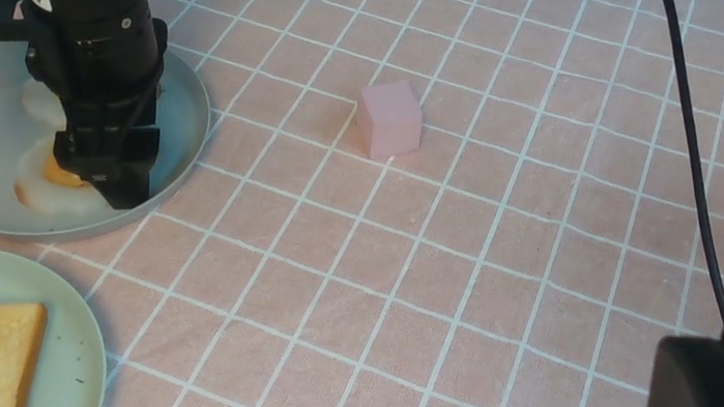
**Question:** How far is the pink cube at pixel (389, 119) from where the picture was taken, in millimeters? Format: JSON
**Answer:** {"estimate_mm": 627}

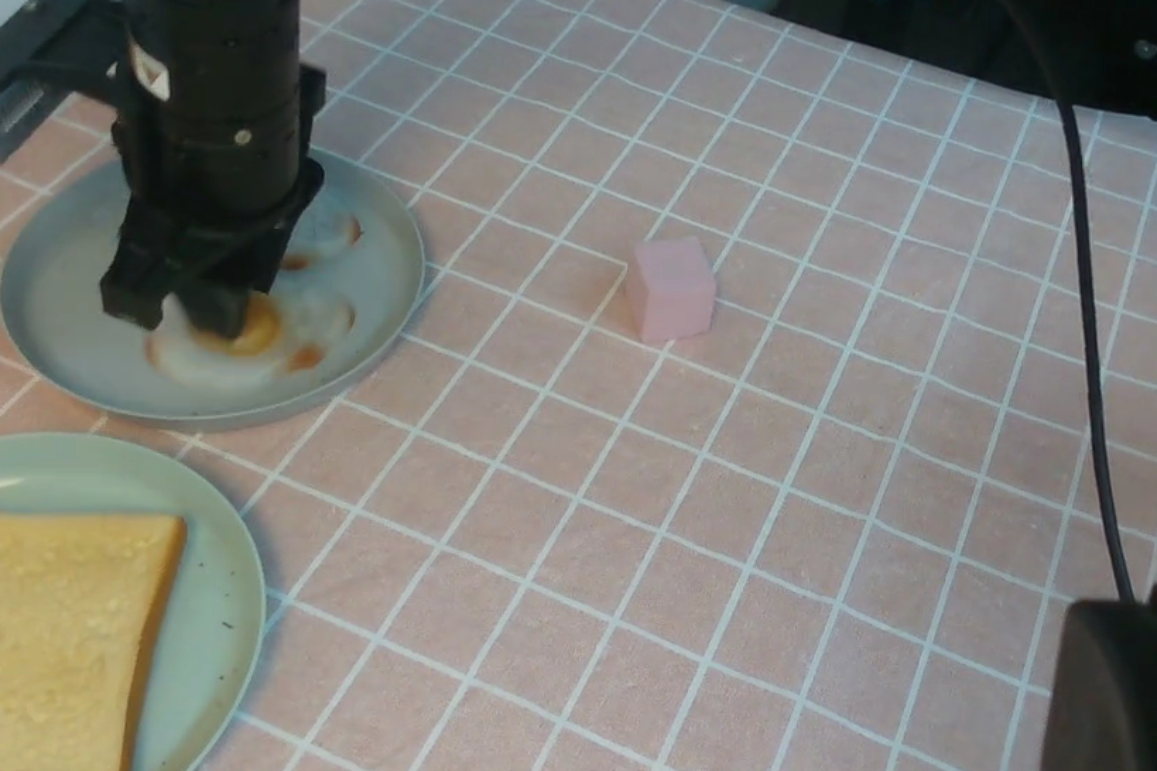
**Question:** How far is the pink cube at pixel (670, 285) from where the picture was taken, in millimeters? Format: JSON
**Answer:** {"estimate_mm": 626}

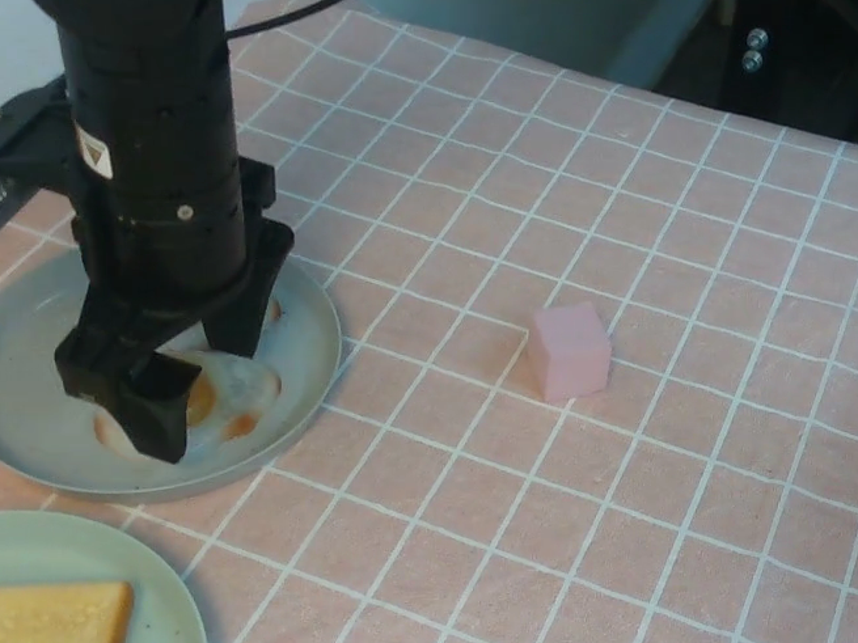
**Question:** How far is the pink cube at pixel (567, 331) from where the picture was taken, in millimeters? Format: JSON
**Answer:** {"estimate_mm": 638}

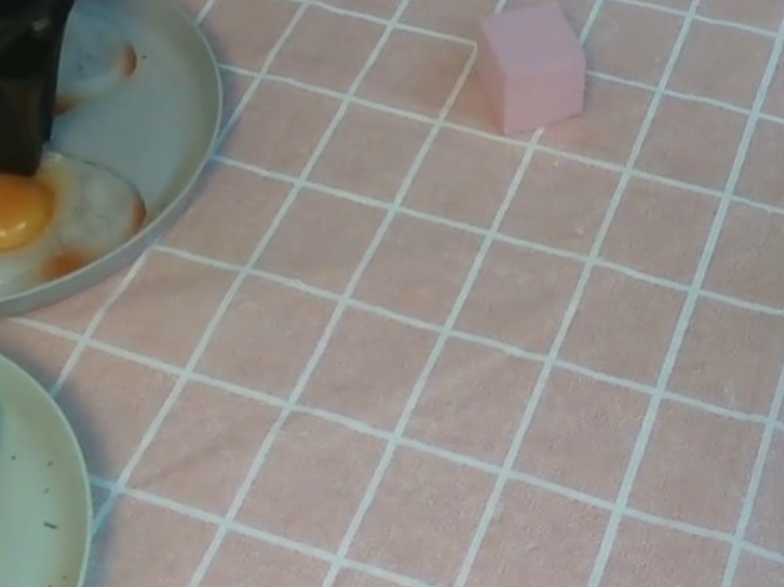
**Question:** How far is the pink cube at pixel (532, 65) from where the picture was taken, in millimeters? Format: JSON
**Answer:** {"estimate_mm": 621}

